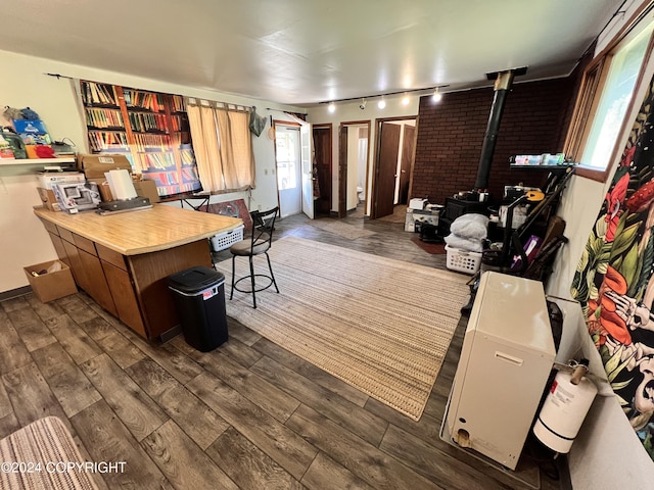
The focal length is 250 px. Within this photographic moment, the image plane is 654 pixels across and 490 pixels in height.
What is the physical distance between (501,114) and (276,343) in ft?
13.5

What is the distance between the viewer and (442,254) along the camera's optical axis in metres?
4.05

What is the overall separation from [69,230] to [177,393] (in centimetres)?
173

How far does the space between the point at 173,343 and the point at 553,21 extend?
404cm

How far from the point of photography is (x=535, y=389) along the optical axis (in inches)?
44.8

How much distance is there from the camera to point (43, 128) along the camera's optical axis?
8.71 feet

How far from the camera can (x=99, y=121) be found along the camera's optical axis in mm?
3143

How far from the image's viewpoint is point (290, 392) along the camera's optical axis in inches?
67.4

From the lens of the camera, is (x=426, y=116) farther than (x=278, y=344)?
Yes

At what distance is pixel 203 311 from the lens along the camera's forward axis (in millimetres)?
1904

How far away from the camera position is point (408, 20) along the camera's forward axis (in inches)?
75.5

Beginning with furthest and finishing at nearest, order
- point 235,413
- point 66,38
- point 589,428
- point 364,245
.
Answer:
point 364,245 > point 66,38 > point 235,413 > point 589,428

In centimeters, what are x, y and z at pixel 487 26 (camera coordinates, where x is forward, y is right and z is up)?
(203, 129, 176)

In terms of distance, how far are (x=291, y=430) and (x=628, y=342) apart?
62.9 inches

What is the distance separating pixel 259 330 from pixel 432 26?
2941 millimetres

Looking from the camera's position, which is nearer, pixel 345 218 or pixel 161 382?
pixel 161 382

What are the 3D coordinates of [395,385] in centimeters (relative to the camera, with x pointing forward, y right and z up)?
(177, 48, -99)

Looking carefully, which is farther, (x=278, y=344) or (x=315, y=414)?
(x=278, y=344)

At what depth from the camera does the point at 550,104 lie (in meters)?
3.72

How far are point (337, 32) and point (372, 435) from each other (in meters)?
2.92

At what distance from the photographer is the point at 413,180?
5.16m

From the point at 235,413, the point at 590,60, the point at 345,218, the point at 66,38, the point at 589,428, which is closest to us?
the point at 589,428

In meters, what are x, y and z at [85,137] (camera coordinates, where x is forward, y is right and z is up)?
(3.05, -2.93, 1.31)
